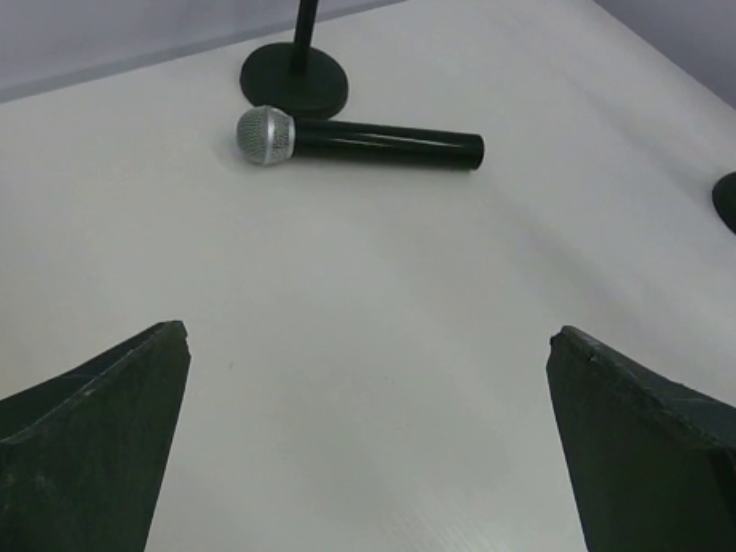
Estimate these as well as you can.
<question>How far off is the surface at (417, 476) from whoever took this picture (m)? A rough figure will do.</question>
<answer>0.43 meters.</answer>
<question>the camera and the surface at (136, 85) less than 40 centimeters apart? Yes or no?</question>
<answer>No.</answer>
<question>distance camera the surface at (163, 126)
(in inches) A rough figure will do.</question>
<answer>22 inches.</answer>
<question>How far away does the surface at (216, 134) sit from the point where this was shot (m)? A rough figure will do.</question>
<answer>0.57 meters.</answer>
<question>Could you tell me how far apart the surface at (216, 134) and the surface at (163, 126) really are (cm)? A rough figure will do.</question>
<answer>5 centimeters.</answer>
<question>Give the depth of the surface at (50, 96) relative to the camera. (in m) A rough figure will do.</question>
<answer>0.55 meters.</answer>
